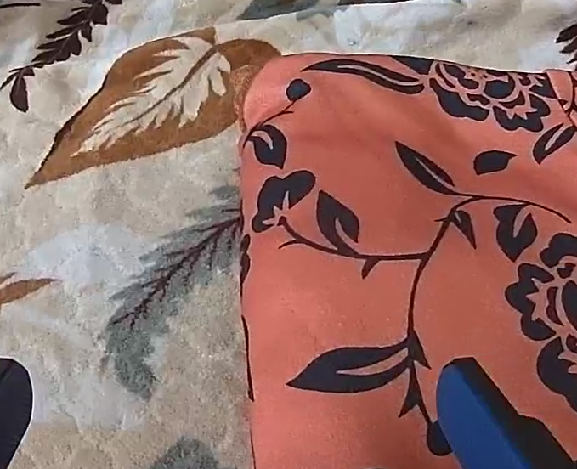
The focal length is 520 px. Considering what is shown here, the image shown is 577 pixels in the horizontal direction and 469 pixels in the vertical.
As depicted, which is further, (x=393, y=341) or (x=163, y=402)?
(x=163, y=402)

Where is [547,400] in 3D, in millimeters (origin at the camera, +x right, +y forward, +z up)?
(78, 137, -49)

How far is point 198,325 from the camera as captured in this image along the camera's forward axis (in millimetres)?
222

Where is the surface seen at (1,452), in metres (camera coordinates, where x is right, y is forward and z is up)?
(-0.057, 0.087, -0.045)

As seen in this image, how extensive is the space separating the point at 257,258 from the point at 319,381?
5.5 cm

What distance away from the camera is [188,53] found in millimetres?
326

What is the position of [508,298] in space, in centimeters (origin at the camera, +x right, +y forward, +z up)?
(7.0, 15.3, -2.0)

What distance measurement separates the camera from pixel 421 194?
7.25 inches

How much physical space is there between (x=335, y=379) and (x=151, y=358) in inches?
4.02

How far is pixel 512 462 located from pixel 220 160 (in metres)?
0.23

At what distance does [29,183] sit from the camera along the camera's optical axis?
11.12 inches

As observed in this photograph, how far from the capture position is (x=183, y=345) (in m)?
0.22

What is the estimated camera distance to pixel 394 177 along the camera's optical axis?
7.43 inches

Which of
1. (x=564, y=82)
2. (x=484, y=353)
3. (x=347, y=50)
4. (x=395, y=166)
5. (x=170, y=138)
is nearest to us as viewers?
(x=484, y=353)

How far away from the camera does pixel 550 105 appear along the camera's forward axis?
0.21m

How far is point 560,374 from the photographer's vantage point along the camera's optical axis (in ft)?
0.47

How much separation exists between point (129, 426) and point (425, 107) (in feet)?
0.60

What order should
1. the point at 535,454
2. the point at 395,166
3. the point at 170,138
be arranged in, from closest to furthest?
the point at 535,454, the point at 395,166, the point at 170,138

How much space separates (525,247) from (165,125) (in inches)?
8.44

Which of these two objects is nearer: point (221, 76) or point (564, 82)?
point (564, 82)

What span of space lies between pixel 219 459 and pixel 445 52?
0.27 m

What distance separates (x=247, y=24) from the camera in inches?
13.02

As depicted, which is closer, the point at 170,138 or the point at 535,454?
the point at 535,454
